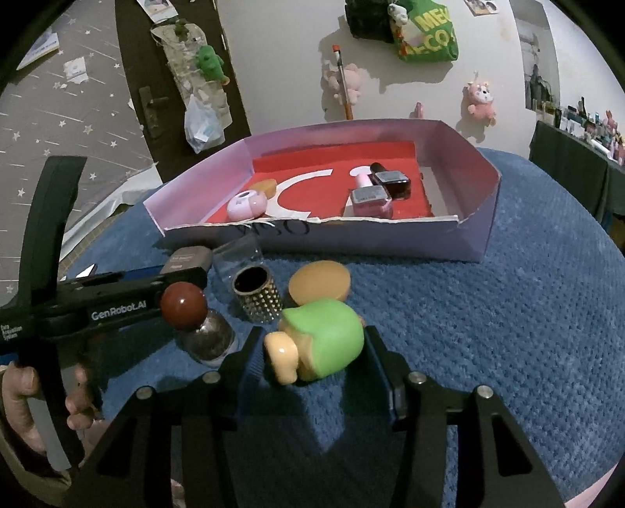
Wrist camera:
Which one is more in the foreground, the brown glossy ball or the tan disc located at (315, 281)?

The brown glossy ball

I'm about to grab the green toy located at (320, 337). How wide is it?

About 4.4 centimeters

Next, the distance between the green toy located at (320, 337) and the brown glossy ball located at (183, 302).

About 6.7 centimeters

